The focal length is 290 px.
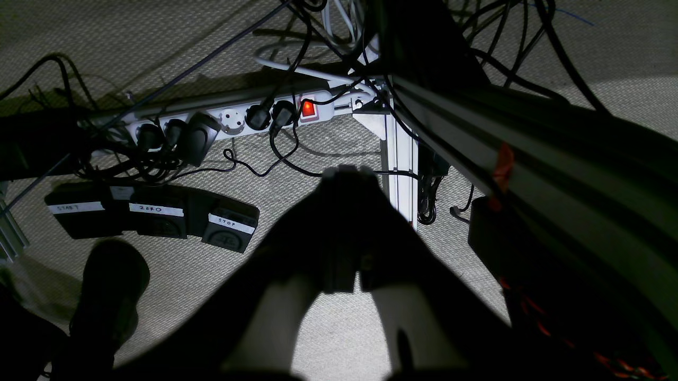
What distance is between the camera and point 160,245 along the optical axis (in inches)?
21.67

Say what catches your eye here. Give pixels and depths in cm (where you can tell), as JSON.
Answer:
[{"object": "white power strip", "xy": [233, 119], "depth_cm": 42.4}, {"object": "dark shoe", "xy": [108, 291]}]

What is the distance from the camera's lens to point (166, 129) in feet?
1.367

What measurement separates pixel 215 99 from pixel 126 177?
0.191 meters

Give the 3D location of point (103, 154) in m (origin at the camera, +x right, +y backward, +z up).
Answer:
(-0.358, -0.422, 0.058)

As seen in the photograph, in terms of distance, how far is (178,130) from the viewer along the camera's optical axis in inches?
16.38

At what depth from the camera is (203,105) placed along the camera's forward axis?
1.372ft

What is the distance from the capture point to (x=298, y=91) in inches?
16.16

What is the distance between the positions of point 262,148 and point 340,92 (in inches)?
6.68

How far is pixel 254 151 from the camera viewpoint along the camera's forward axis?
48.9 cm

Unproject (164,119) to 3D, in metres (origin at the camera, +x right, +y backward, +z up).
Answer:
(-0.261, -0.415, 0.108)

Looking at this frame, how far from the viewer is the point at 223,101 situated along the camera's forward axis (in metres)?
0.420

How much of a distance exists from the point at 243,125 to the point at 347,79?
16.6 centimetres

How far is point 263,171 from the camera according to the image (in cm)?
51.0
